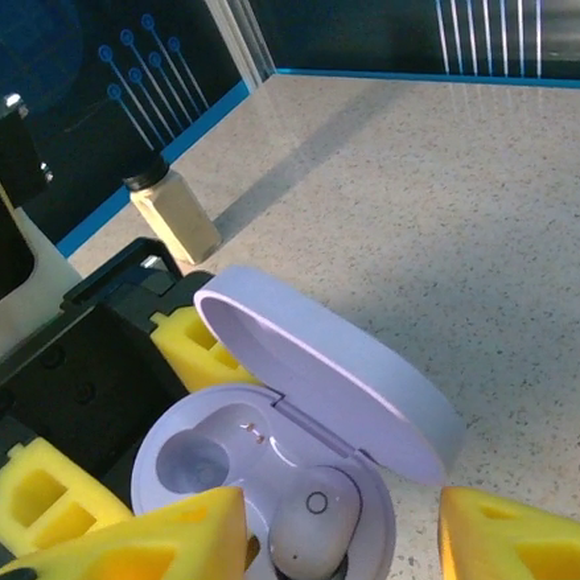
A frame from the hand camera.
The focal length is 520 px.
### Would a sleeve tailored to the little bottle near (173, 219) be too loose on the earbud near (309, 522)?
Yes

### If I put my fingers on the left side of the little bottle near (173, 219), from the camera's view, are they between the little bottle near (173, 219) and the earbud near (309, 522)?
No

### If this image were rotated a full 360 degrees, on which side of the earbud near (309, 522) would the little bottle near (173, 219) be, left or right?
Left

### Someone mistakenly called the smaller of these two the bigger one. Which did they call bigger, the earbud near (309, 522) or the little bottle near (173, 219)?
The earbud

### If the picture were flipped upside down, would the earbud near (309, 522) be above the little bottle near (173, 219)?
Yes

